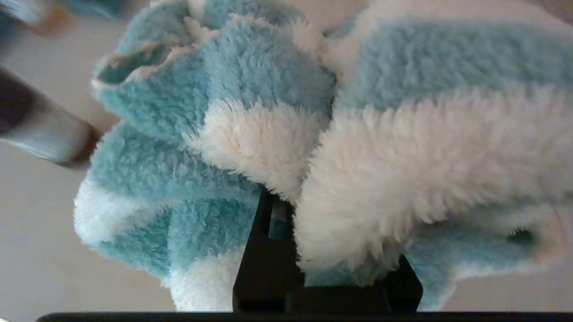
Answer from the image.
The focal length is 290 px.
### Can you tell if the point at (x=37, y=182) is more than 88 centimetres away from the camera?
No.

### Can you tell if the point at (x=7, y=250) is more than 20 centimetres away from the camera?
Yes.

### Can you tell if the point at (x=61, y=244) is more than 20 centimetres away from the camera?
Yes.

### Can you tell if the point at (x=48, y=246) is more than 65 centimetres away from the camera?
No.

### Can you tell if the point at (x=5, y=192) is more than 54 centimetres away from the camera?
No.

